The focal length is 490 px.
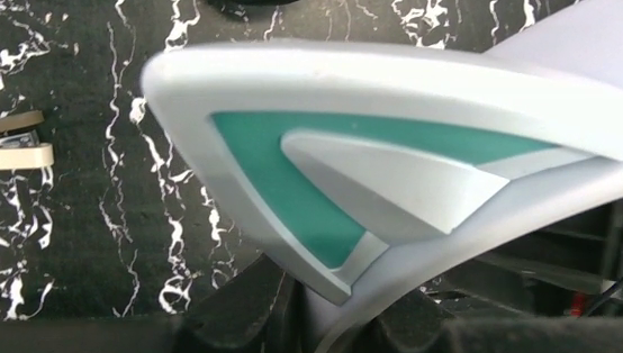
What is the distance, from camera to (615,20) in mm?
62

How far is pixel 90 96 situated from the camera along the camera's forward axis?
391 mm

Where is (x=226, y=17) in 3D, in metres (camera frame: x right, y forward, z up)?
(-0.068, 0.396, 0.129)

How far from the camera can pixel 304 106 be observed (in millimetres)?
59

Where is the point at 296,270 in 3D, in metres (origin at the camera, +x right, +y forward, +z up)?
(-0.002, 0.084, -0.016)

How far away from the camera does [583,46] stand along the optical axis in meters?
0.063

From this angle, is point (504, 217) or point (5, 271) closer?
point (504, 217)

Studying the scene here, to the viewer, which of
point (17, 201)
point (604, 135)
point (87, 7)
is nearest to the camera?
point (604, 135)

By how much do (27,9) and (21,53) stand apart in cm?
3.3

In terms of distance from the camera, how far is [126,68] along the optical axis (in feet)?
1.284

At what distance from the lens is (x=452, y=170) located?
6.5 cm

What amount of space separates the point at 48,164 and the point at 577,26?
1.301ft

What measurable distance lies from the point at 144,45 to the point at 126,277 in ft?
0.653

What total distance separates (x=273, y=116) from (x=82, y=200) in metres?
0.395

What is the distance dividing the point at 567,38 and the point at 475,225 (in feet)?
0.094

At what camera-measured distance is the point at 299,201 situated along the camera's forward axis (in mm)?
75

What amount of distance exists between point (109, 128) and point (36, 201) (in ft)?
0.277

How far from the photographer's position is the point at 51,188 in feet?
1.322

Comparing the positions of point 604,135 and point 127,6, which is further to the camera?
point 127,6

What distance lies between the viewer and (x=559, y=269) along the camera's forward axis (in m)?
0.252

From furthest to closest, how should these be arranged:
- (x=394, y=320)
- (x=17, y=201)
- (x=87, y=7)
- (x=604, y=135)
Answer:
(x=17, y=201)
(x=87, y=7)
(x=394, y=320)
(x=604, y=135)

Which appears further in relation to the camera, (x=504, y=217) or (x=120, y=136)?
(x=120, y=136)

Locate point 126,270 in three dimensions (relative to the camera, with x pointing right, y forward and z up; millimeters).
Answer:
(-161, 431, -82)
